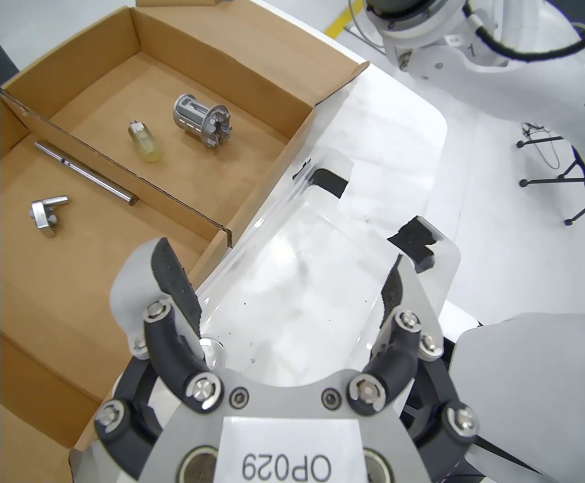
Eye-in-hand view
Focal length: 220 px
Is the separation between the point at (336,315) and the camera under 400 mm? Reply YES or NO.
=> YES
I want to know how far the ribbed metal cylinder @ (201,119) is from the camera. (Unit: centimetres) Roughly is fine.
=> 27 cm
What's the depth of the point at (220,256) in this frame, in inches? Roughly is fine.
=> 9 in
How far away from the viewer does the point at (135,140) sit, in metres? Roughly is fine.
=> 0.27 m
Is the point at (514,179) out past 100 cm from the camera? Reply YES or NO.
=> YES
